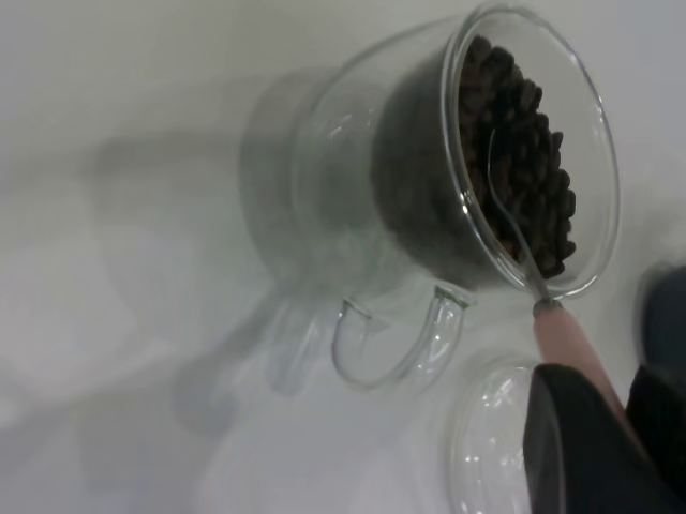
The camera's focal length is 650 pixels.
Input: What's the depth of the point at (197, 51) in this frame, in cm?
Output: 21.5 centimeters.
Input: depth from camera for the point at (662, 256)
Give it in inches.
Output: 16.6 inches.
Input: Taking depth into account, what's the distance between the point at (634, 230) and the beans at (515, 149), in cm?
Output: 22.4 centimeters.
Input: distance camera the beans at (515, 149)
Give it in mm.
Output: 211 millimeters.
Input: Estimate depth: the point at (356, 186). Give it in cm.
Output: 24.5 centimeters.
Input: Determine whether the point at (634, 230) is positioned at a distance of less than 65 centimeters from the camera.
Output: Yes.
